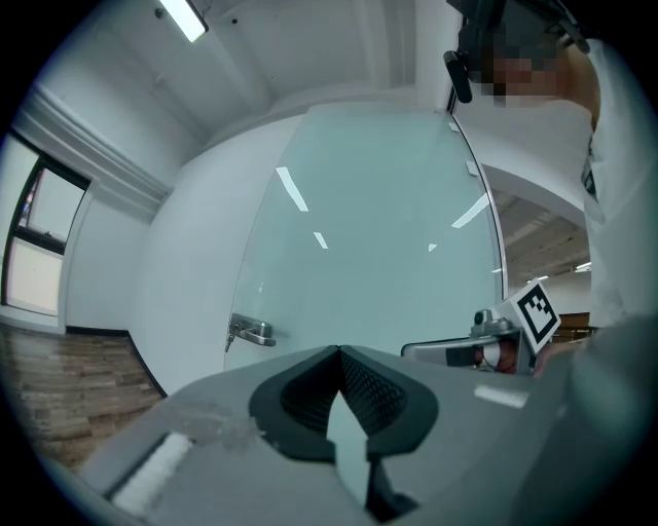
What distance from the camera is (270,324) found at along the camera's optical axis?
48.1cm

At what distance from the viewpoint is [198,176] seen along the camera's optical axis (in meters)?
1.061

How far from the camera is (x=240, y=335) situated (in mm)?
456

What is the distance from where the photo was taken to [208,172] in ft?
3.325

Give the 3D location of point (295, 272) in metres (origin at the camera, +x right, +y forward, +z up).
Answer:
(-0.119, 0.505, -0.024)

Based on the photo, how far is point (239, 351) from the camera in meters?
0.478

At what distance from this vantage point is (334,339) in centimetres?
43.2

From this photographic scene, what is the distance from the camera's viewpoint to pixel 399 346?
38.8 centimetres

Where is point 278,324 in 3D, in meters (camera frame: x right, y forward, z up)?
(-0.175, 0.476, -0.193)

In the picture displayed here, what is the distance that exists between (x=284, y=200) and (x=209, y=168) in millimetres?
1157

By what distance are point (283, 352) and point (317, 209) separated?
50.8cm

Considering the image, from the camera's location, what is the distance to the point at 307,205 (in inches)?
21.98

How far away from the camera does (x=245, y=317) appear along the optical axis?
0.497m

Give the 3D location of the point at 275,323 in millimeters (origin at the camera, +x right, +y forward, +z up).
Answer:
(-186, 479, -191)
